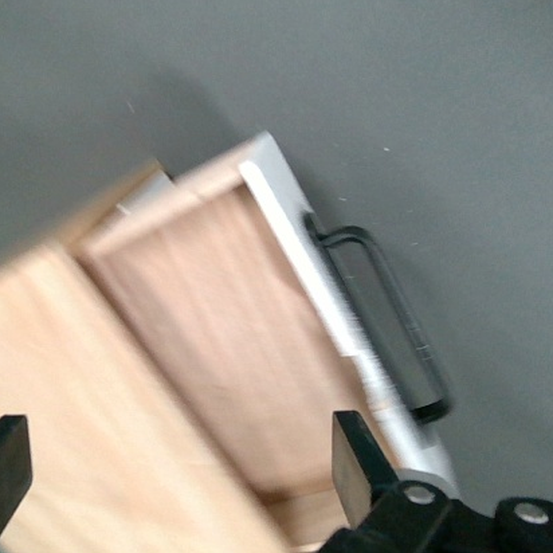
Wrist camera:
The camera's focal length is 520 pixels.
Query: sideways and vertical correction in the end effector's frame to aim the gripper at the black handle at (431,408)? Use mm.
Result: It's 167mm right and 72mm down in the gripper's frame.
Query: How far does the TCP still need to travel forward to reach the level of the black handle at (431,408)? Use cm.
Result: About 20.8cm, forward only.
